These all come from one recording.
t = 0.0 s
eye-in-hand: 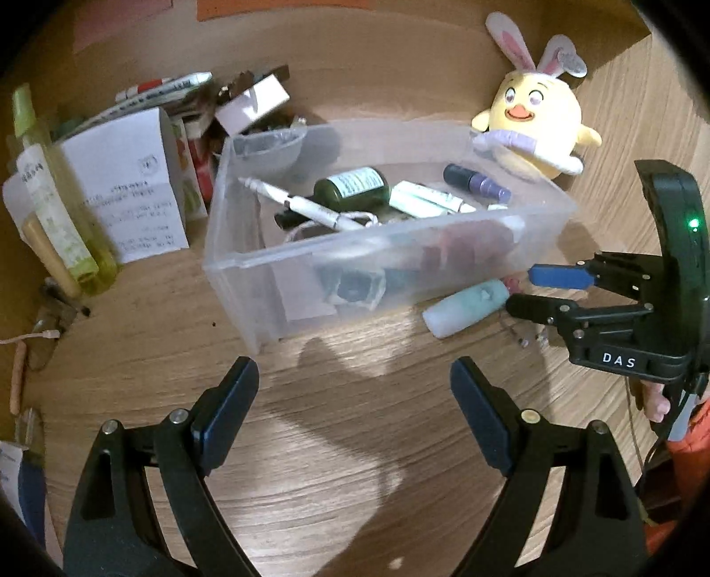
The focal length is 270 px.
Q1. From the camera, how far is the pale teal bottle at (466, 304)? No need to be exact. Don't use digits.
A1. seventeen centimetres

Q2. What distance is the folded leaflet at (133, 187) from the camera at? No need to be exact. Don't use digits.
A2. sixteen centimetres

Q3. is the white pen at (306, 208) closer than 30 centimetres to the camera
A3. yes

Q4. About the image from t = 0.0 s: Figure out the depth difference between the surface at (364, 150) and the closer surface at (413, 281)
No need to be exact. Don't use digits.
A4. eight centimetres

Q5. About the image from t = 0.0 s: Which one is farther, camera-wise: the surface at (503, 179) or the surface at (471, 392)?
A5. the surface at (503, 179)

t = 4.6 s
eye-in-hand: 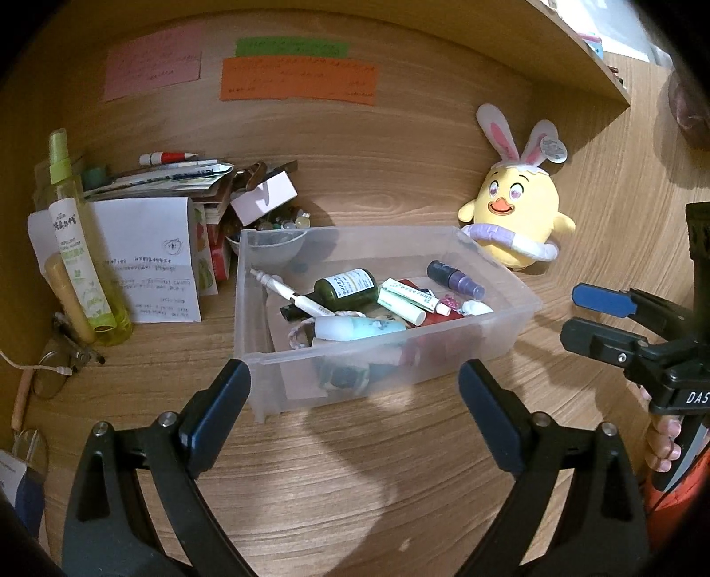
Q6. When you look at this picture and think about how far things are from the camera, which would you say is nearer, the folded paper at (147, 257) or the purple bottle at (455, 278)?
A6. the folded paper

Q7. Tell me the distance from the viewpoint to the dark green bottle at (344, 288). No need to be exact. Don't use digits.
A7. twenty-five centimetres

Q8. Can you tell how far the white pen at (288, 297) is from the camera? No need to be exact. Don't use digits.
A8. twenty-three centimetres

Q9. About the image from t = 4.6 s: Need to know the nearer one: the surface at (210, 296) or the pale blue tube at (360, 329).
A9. the pale blue tube at (360, 329)

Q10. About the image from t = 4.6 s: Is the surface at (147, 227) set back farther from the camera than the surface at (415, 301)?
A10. no

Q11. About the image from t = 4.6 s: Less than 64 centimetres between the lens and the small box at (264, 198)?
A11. yes

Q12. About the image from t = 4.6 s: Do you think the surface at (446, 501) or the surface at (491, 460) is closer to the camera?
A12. the surface at (446, 501)

